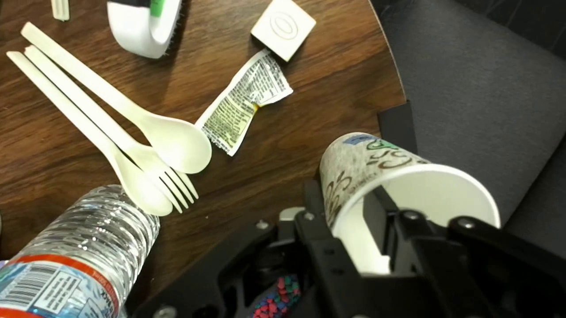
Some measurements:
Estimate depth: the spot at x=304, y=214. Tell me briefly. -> It's roughly 128mm from the lens.
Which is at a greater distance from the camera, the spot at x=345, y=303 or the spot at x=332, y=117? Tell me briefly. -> It's the spot at x=332, y=117.
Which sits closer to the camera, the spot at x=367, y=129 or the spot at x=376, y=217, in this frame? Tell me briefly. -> That would be the spot at x=376, y=217.
